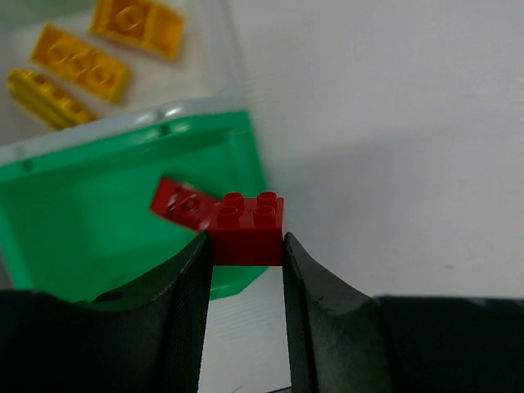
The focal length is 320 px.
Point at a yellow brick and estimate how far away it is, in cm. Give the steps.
Position in the image: (60, 52)
Endpoints: (72, 82), (91, 47)
Size in pixels = √((91 - 72)² + (82 - 47)²) = 40 px
Actual size ≈ 3.1 cm
Distance from the camera = focal length · actual size / size in pixels = 320 · 3.1 / 40 = 24.8 cm
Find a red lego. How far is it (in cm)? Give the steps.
Position in the image: (246, 231)
Endpoints: (208, 228), (282, 228)
Size in pixels = 282 - 208 = 74 px
Actual size ≈ 3.1 cm
Distance from the camera = focal length · actual size / size in pixels = 320 · 3.1 / 74 = 13.4 cm
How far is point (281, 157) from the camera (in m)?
0.285
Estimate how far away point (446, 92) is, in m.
0.283
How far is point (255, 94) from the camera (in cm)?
27.5
